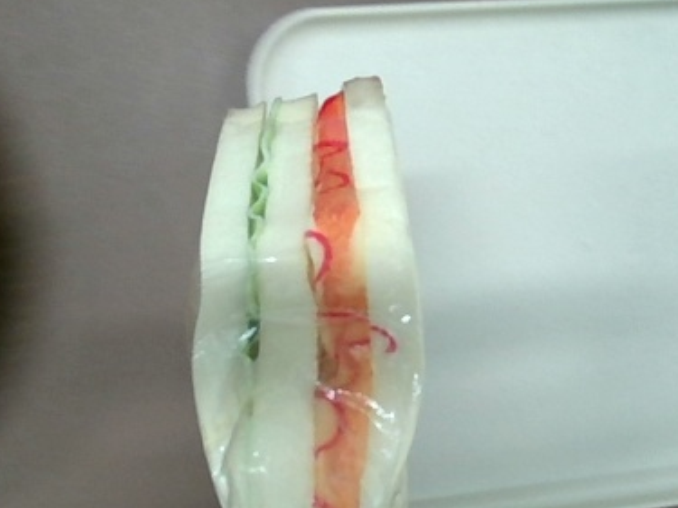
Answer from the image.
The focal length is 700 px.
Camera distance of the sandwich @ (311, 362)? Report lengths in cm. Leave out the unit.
13.6
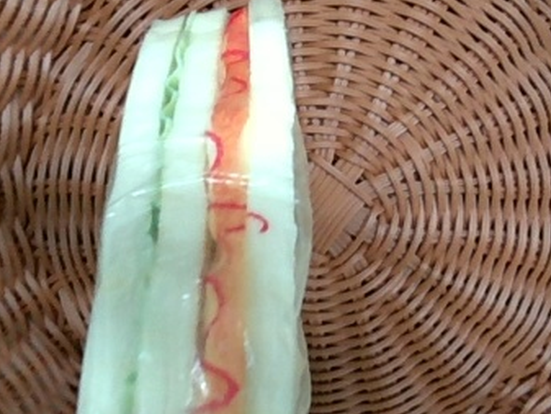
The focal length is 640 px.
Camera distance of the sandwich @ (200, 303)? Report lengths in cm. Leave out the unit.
14.7
